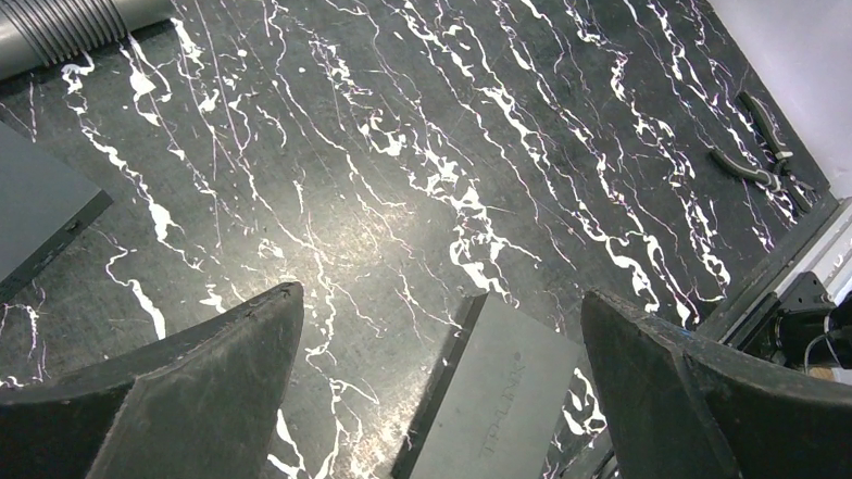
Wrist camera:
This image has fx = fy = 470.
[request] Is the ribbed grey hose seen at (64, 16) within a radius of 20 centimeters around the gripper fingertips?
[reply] no
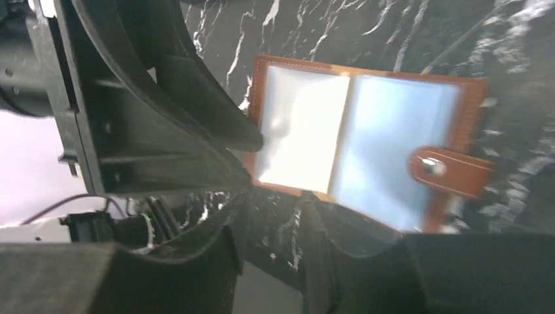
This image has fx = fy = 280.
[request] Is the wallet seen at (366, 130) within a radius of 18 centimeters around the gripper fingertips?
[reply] yes
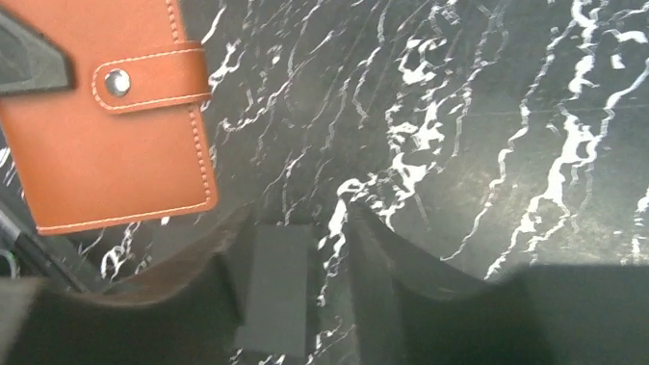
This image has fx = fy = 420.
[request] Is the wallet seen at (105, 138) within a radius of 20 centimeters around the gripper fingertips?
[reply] yes
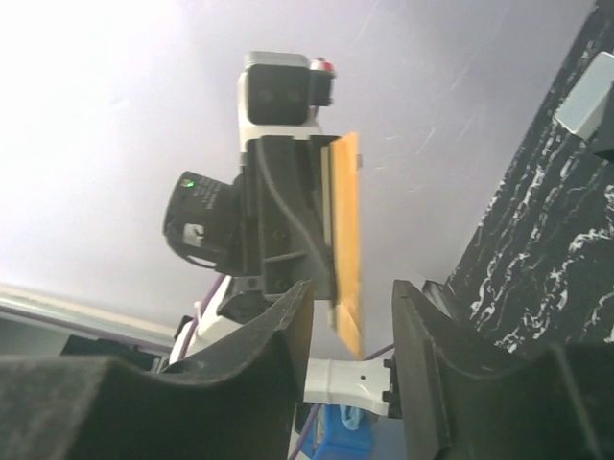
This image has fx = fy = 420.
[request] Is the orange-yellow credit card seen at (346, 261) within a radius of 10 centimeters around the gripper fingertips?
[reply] yes
